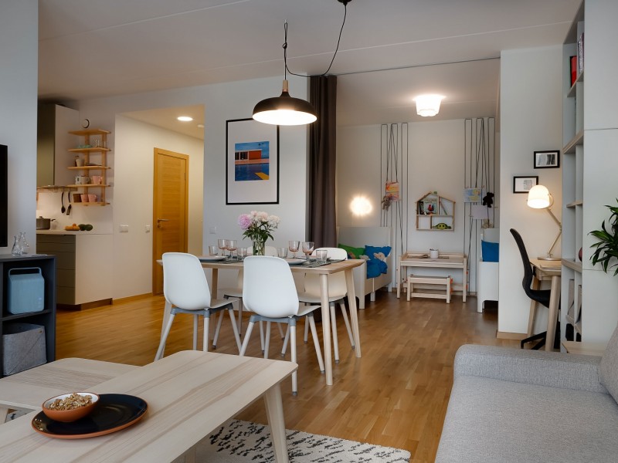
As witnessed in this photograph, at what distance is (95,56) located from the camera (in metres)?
4.73

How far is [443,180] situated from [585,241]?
16.5 ft

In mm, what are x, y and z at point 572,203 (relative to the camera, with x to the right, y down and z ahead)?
(1560, -167, 2933)

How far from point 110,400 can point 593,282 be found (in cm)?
237

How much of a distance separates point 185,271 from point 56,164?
382 cm

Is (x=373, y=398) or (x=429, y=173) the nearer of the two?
(x=373, y=398)

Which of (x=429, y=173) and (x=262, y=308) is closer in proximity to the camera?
(x=262, y=308)

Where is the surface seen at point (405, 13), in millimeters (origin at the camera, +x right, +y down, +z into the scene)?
(734, -1655, 3727)

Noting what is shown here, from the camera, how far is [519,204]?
4590mm

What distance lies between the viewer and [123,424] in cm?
128

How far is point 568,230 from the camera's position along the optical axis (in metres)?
3.21

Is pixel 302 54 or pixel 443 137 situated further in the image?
pixel 443 137

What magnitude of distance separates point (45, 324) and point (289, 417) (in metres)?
1.76

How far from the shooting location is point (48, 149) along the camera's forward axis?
6.12 m

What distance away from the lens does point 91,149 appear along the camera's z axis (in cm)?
605

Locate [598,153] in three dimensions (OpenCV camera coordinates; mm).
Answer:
(1493, -401, 2564)

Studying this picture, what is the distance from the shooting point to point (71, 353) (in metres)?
3.79

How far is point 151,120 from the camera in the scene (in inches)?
261

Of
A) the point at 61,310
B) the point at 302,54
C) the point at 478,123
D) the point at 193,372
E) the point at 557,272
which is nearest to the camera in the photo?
the point at 193,372

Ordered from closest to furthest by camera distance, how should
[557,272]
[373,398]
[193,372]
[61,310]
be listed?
[193,372] → [373,398] → [557,272] → [61,310]

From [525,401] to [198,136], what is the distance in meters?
6.95

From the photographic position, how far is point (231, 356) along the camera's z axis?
2.05m

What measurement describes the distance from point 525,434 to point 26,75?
3.69m
